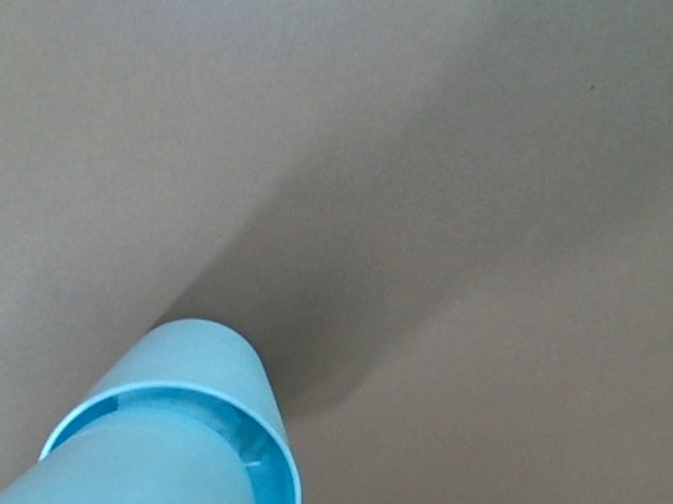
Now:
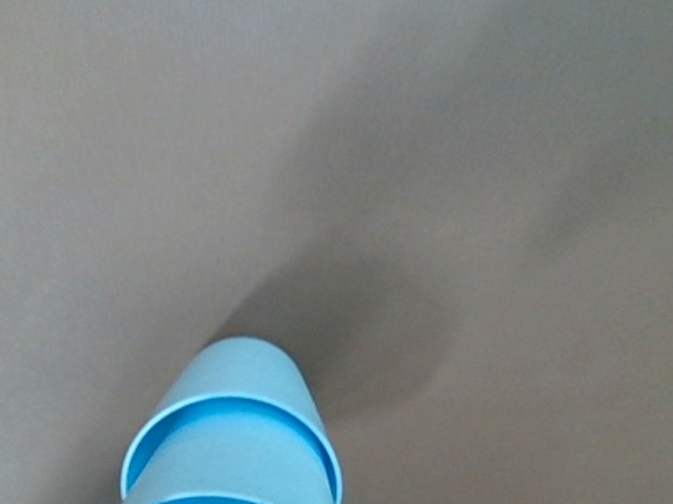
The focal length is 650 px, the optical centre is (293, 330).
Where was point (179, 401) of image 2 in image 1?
[108, 390]
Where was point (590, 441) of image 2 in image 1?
[578, 440]
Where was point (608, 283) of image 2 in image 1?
[603, 266]
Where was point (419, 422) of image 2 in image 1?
[392, 418]
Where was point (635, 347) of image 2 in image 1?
[630, 337]
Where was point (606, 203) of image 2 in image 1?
[604, 176]
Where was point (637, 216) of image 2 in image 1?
[636, 192]
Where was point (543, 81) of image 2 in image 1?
[537, 34]
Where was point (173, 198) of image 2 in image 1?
[116, 158]
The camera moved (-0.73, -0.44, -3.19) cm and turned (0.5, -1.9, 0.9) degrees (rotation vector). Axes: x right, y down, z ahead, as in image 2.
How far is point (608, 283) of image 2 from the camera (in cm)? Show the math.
Same point in image 1: (603, 266)
Lens distortion: small
With the camera's turn undone = (603, 266) rotated by (-0.5, 1.9, -0.9) degrees = (629, 266)
Shift in x = 629 - 608 = 21 px
Pixels from centre = 629 - 293 = 336 px
Depth = (focal length · move right - pixels from centre · move ahead) / shift = (650 · (-0.73) - 336 · (-3.19)) / 21 = (-474.5 - (-1071.84)) / 21 = 597.34 / 21 = 28.4 cm
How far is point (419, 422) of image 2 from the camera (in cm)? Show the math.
Same point in image 1: (392, 418)
Lens distortion: small
With the camera's turn undone = (392, 418) rotated by (-0.5, 1.9, -0.9) degrees = (416, 423)
Shift in x = 416 - 419 = -3 px, too small to triangulate
Estimated depth ≈ 30.6 cm
